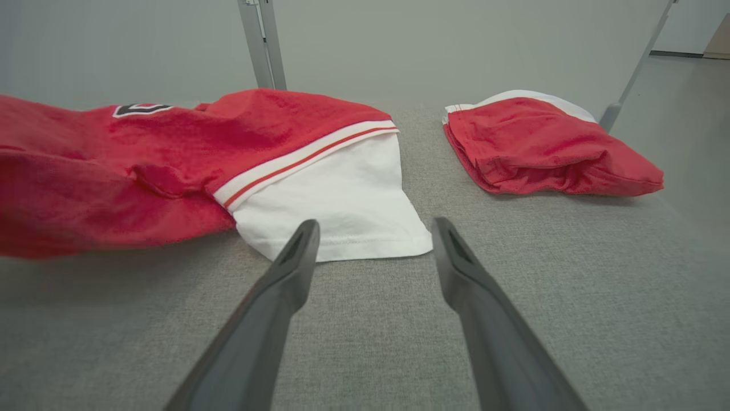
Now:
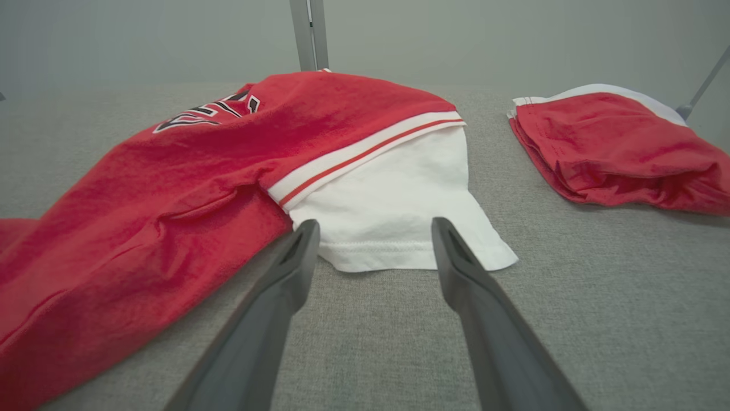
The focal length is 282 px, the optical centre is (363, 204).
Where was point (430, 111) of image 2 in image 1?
[366, 120]
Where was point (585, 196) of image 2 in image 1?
[499, 187]
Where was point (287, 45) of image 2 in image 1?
[243, 63]
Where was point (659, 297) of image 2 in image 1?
[561, 268]
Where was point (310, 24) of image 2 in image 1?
[263, 39]
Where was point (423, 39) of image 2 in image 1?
[374, 53]
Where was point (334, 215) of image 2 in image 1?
[273, 214]
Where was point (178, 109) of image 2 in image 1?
hidden
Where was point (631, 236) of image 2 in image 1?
[540, 219]
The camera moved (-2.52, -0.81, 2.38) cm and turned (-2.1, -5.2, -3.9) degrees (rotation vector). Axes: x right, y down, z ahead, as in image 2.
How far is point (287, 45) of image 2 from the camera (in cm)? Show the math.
Same point in image 1: (243, 63)
Lens distortion: small
Without the rotation = (243, 63) rotated by (2.1, 5.2, 3.9) degrees = (280, 48)
Shift in x = 280 - 287 = -7 px, too small to triangulate
Depth ≈ 68.6 cm
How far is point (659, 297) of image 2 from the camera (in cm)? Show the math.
Same point in image 1: (561, 268)
Lens distortion: too large to triangulate
Depth ≈ 16.3 cm
